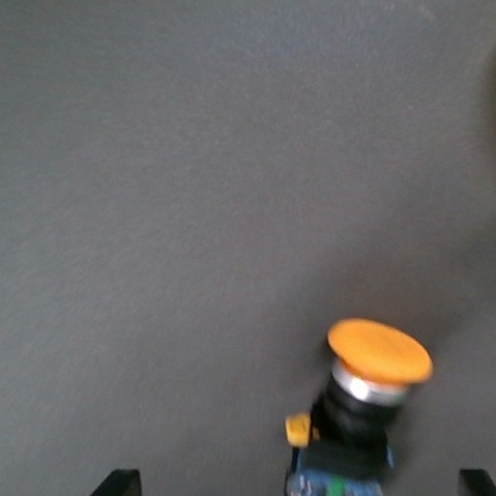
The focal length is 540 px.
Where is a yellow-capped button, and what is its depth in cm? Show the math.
Position in the image: (375, 351)
Edges: (328, 337), (430, 371)
Size in the image = sqrt((430 - 328)^2 + (371 - 337)^2) = 108 px
Actual size: about 3.9 cm
Distance from the camera = focal length * actual size / size in the image = 540 * 3.9 / 108 = 19.5 cm
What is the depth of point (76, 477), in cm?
22.9
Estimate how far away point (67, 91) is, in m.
0.192
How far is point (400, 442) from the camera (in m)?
0.229
